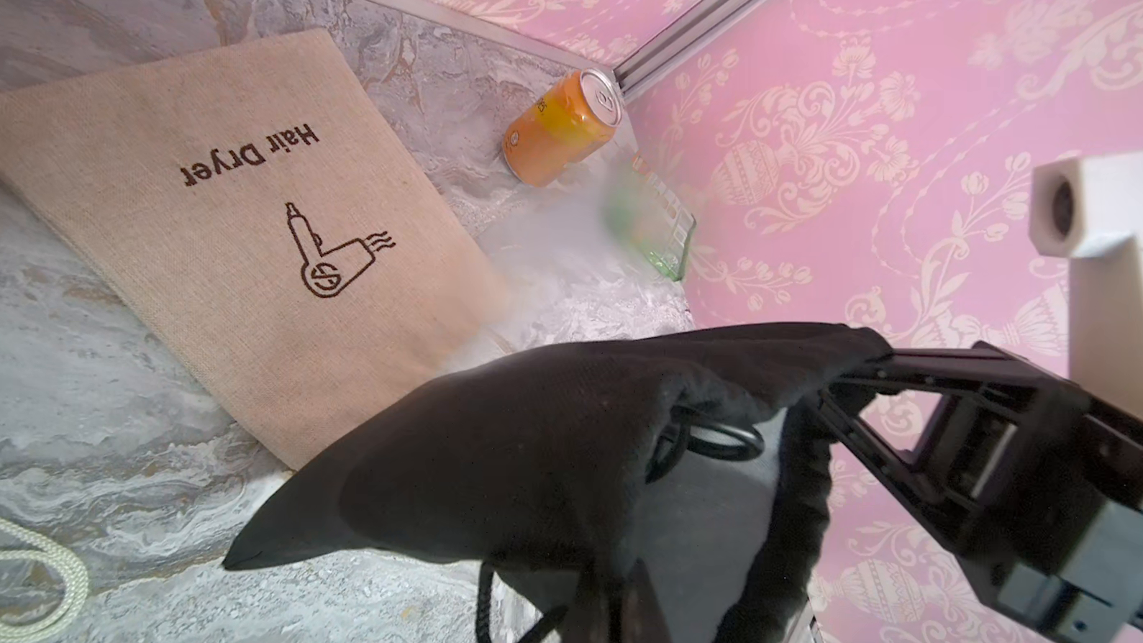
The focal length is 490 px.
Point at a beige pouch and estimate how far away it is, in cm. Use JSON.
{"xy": [221, 172], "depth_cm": 30.2}
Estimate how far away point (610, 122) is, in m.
0.437
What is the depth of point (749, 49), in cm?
65.1
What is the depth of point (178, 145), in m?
0.289
